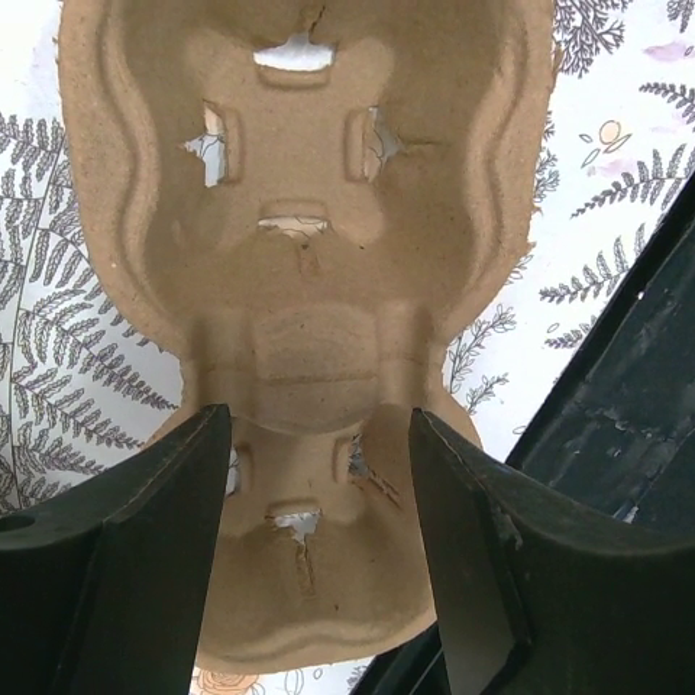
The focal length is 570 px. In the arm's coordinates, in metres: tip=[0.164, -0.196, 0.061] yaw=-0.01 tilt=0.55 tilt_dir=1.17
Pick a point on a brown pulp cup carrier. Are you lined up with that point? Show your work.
Brown pulp cup carrier: at (309, 283)
Spot straight below the gripper: (319, 421)
Error right in the image ≈ 0.001 m
Error up in the image ≈ 0.034 m
Image right, in the arm's axes = (cos(yaw), sin(yaw)) = (cos(-0.01), sin(-0.01)) = (1.000, -0.010)
Image up, in the arm's axes = (-sin(yaw), cos(yaw)) = (0.010, 1.000)
Move = error right × image right + error up × image up = 0.001 × (1.000, -0.010) + 0.034 × (0.010, 1.000) = (0.001, 0.034) m
Goal = tip + move = (0.164, -0.196) + (0.001, 0.034) = (0.165, -0.162) m
Distance to move = √(0.001² + 0.034²) = 0.034 m
Lined up (within 0.02 m)? 0.034 ≥ 0.02, so no
